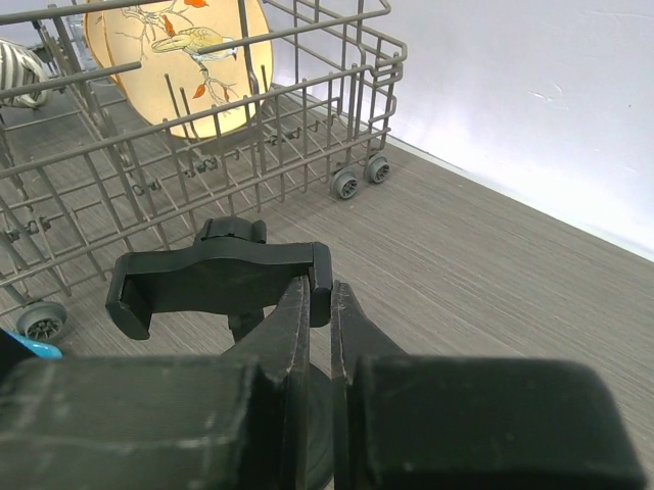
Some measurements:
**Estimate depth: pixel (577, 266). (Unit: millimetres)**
Approximately 416 mm.

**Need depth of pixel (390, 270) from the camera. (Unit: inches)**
16.1 in from the camera.

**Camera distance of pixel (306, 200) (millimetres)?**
Close to 480 mm.

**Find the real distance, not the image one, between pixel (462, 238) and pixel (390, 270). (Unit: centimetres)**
I get 9.6 cm.

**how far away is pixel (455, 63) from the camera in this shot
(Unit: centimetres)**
About 49.2 cm.

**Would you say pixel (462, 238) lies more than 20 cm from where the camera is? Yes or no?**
Yes.

